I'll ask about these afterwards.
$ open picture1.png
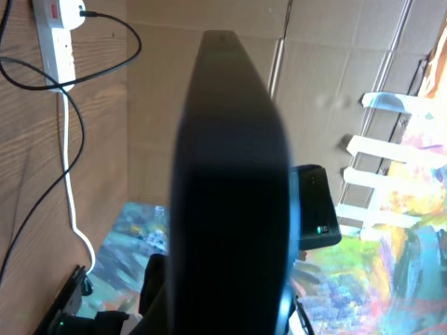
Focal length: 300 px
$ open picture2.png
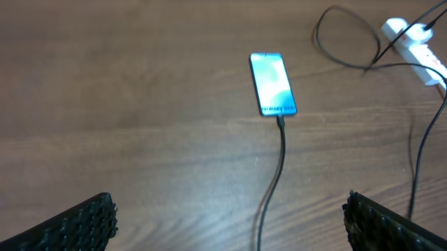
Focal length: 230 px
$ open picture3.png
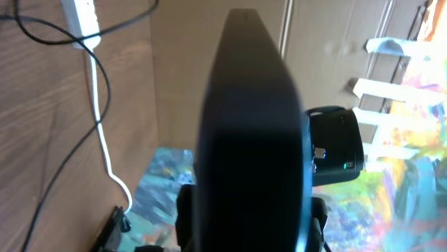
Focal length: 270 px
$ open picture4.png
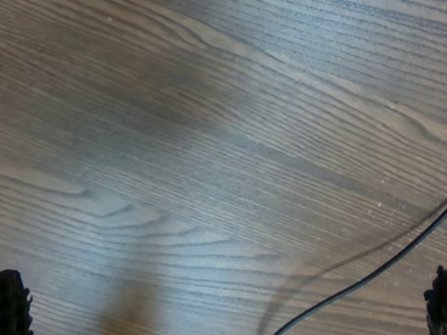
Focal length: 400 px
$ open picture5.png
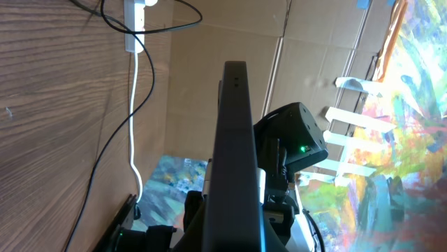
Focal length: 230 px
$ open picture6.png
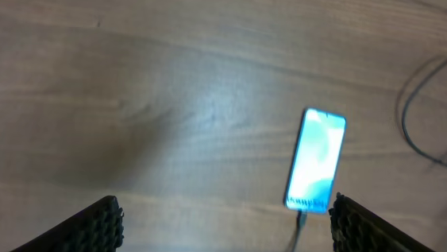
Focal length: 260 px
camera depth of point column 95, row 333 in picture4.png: 39.9 centimeters
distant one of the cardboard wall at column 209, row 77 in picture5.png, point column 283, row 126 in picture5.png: the cardboard wall at column 209, row 77 in picture5.png
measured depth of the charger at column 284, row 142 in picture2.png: 42.3 centimeters
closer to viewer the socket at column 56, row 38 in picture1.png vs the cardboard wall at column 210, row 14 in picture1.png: the socket
